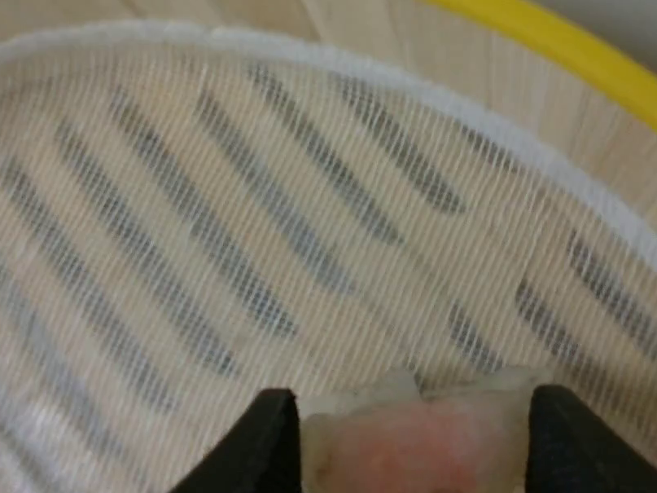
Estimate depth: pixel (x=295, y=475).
4.3 inches
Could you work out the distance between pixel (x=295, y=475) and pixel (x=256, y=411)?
0.5 inches
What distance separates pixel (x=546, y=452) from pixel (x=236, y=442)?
1.7 inches
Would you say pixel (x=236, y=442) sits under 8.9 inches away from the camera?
Yes
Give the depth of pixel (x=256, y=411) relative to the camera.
4.2 inches
